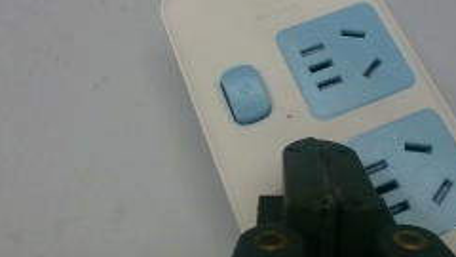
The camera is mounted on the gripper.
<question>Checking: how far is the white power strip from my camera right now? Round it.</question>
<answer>5 in.</answer>
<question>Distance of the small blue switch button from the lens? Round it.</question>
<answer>5 in.</answer>
